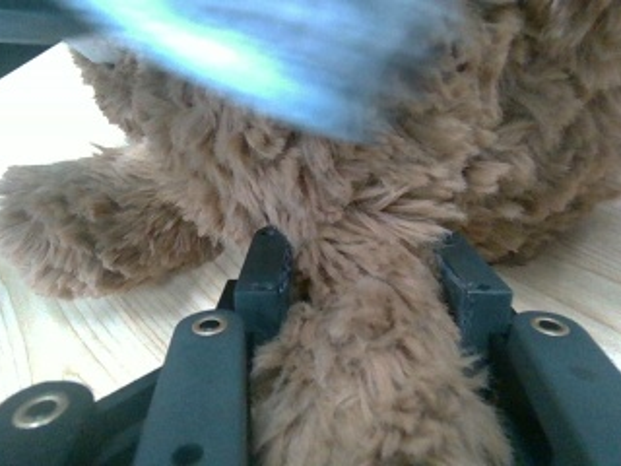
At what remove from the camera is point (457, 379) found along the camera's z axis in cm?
6.2

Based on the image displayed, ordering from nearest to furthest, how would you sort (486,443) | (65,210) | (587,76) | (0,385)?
(486,443) < (587,76) < (65,210) < (0,385)

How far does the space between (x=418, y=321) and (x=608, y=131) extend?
0.060 meters

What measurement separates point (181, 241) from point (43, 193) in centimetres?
4.8

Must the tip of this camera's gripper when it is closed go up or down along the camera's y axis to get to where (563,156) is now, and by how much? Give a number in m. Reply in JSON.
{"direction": "up", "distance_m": 0.023}

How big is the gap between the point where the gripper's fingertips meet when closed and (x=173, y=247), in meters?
0.078

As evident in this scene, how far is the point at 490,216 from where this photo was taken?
0.094 metres

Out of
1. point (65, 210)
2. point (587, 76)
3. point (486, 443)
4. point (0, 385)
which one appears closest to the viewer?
point (486, 443)

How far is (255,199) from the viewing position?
90 mm

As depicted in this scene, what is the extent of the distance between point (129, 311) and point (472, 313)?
138 millimetres

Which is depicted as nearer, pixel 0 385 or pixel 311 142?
pixel 311 142

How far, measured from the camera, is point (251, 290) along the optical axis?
0.238ft

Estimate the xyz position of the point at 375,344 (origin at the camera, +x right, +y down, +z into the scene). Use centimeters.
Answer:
(1.0, 1.7, 6.5)

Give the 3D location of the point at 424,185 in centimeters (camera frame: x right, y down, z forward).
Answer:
(2.2, -0.9, 8.1)

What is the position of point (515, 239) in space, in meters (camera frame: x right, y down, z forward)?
(0.049, 0.002, 0.100)

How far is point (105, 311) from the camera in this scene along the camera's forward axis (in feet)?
0.558

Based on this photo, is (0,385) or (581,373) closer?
(581,373)

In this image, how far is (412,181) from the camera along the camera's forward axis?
0.081 m

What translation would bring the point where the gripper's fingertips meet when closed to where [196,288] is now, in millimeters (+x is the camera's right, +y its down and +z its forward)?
(-54, 15, 50)

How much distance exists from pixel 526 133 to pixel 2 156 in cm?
36.0

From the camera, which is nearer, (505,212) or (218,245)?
(505,212)

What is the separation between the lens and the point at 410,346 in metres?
0.063

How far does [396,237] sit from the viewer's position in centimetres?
8.1

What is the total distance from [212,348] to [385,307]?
0.094 feet

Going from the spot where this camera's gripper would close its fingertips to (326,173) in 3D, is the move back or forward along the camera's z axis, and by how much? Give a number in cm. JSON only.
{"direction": "back", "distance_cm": 3.1}

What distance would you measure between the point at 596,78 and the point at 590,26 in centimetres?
1.0

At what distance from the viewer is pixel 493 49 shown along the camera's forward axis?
0.074 meters
